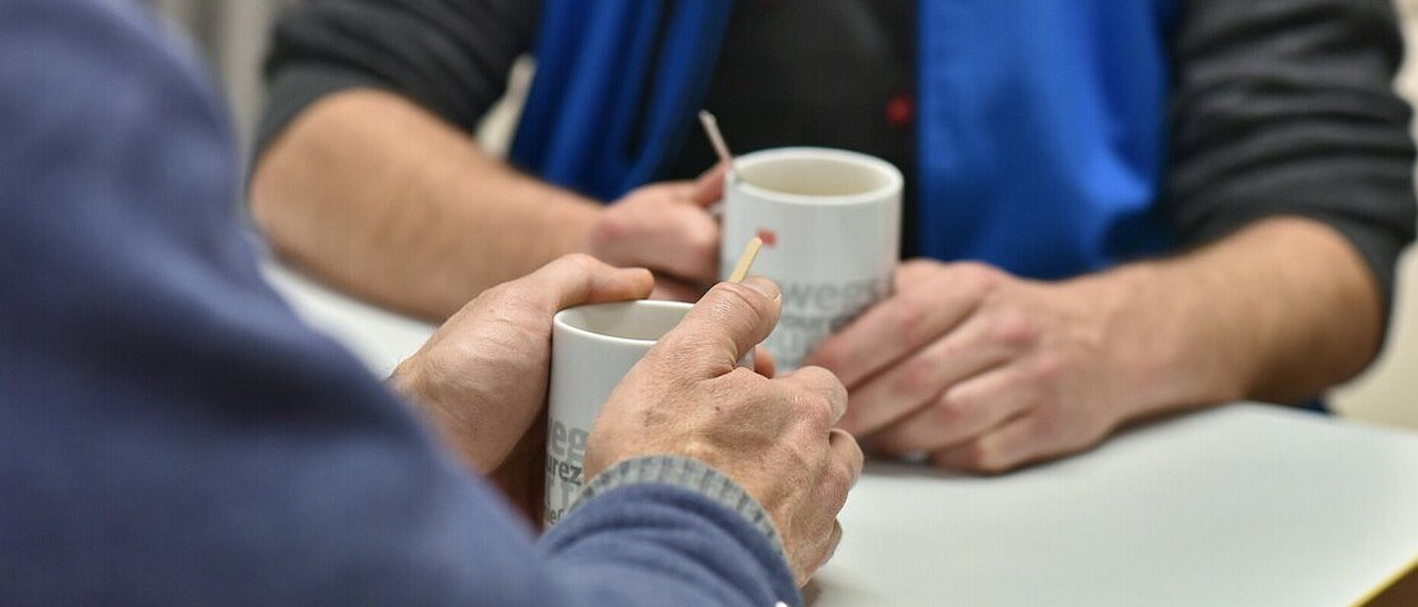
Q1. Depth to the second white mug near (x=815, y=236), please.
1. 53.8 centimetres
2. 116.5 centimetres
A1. 2.

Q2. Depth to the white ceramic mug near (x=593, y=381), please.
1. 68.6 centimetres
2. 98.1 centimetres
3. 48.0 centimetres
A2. 2.

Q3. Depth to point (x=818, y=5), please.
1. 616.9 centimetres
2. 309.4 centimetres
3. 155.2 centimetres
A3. 3.

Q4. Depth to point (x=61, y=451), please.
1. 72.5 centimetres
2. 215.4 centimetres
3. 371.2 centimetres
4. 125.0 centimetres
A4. 1.

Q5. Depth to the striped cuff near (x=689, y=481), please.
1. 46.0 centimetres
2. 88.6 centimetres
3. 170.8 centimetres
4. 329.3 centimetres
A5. 2.

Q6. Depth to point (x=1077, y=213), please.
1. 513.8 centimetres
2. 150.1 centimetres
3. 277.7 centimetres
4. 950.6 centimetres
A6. 2.

